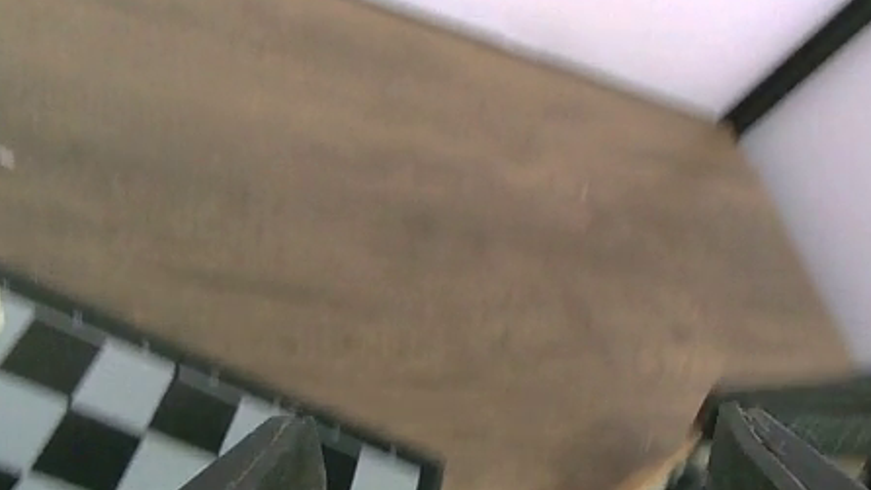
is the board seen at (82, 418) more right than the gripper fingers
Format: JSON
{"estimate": false}
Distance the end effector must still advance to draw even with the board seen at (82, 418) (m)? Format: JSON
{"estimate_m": 0.169}
